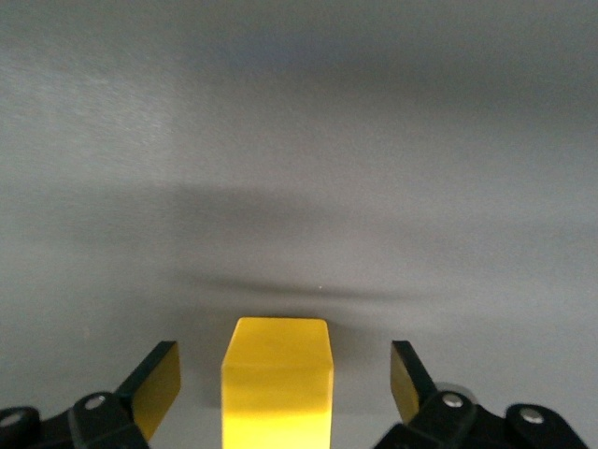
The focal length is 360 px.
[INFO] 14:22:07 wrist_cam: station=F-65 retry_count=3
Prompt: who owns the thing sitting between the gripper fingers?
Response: Can't tell who owns it from a photo.

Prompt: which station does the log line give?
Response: The log line gives station F-65.

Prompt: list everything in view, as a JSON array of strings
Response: ["yellow block", "left gripper finger", "right gripper finger", "grey surface"]

Prompt: Could you check if the block at [278, 383] is closer to the camera than 40 centimetres?
Response: Yes.

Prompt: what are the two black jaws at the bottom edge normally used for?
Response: They're normally used for gripping and holding objects.

Prompt: Give me the depth of the spot at [101, 224]. Give it in cm. Number only.
Response: 19.2

